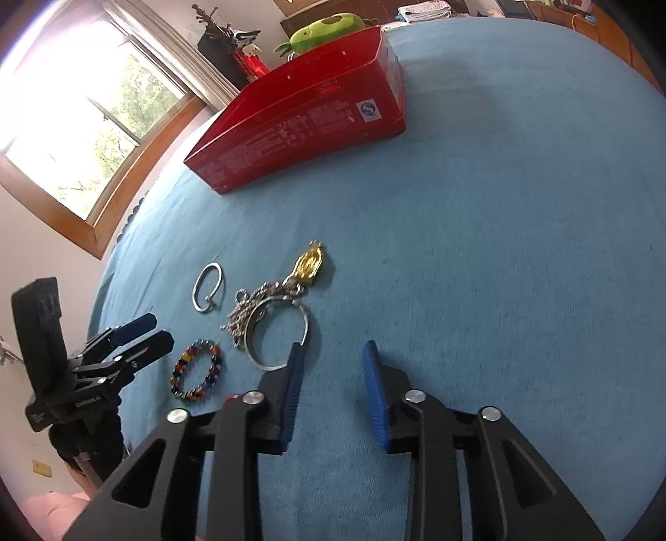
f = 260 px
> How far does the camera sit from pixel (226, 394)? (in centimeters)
16.0 centimeters.
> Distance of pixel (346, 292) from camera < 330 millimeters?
Yes.
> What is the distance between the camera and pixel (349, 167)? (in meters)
0.194 meters.
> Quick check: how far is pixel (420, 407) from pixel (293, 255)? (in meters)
0.137 meters.
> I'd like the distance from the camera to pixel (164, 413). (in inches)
7.4 inches.
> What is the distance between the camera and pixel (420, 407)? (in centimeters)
7.2 centimeters.
